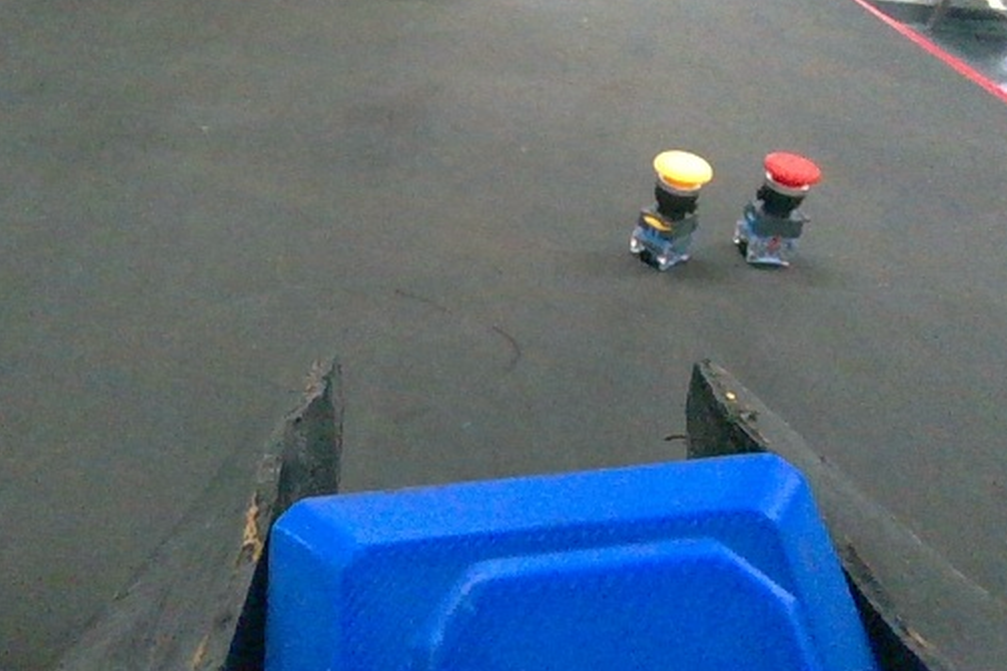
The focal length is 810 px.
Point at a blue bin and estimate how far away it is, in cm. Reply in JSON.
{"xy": [693, 569], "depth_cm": 6.0}
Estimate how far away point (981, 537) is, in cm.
40.8
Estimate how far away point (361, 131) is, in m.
0.741
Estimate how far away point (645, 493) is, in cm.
6.6
